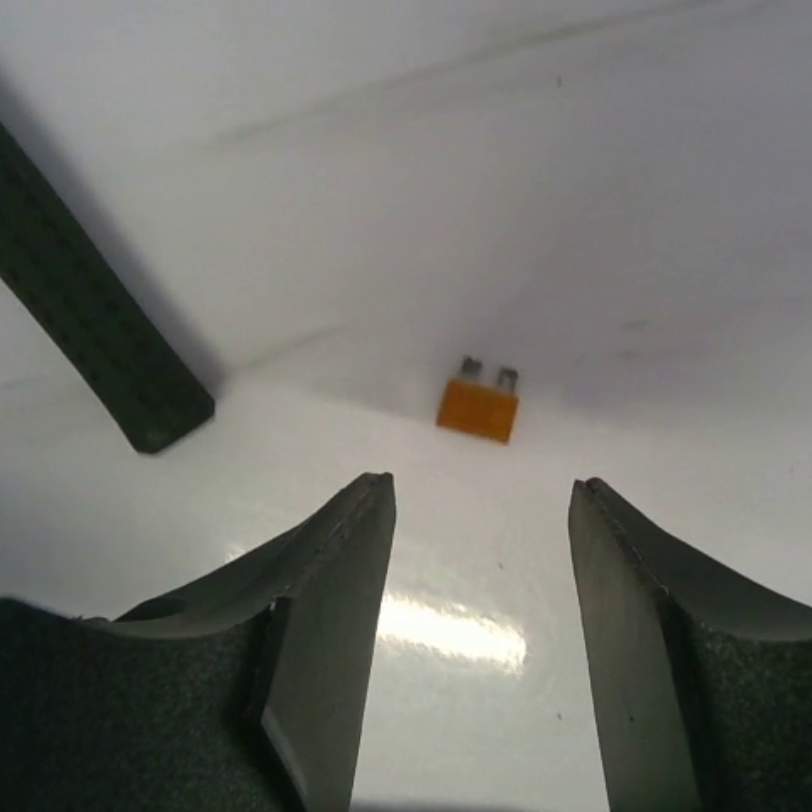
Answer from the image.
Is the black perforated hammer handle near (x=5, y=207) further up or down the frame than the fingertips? Up
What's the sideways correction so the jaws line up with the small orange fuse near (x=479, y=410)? Right: 0.002 m
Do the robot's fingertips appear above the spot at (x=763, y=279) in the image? No
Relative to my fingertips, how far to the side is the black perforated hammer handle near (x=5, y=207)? Left: 0.098 m
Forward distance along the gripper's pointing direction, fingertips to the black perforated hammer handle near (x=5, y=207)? Roughly 0.041 m
